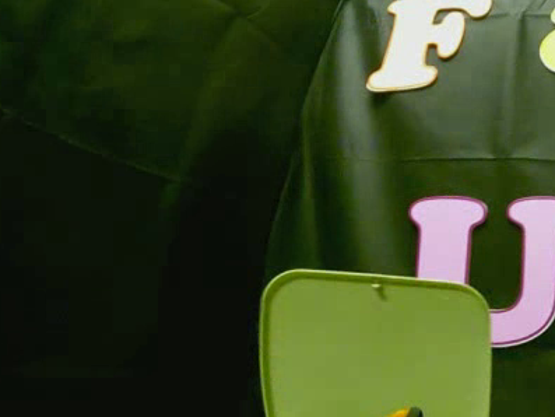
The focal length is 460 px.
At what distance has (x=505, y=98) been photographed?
720 mm

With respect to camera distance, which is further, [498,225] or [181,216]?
[181,216]

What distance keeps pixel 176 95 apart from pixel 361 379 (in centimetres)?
63.6

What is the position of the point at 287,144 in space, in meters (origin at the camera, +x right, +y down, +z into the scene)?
(0.018, -0.158, 1.002)

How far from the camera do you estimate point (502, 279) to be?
0.645 metres

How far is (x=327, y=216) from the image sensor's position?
915 mm

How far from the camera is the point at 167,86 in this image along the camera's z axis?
0.761 meters

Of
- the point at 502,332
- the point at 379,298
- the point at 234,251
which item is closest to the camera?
the point at 379,298

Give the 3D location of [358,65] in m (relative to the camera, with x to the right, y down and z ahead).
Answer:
(0.168, -0.375, 0.981)

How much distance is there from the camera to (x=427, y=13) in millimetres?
905

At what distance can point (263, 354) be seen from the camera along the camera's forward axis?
0.351m

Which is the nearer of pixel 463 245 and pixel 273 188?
pixel 463 245

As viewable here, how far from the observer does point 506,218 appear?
66.1 cm

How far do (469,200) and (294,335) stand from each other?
0.510 meters

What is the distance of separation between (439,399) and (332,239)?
23.59 inches

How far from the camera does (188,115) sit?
2.630 ft

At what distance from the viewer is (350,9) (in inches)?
42.35

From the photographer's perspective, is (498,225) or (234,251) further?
(234,251)

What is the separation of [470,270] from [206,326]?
52.3 centimetres

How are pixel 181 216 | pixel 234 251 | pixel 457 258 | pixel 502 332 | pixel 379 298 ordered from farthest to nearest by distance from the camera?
1. pixel 234 251
2. pixel 181 216
3. pixel 457 258
4. pixel 502 332
5. pixel 379 298

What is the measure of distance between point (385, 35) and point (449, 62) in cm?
21.2

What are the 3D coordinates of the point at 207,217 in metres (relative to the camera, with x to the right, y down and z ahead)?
(-0.138, 0.020, 0.852)

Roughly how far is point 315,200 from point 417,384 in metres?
0.662
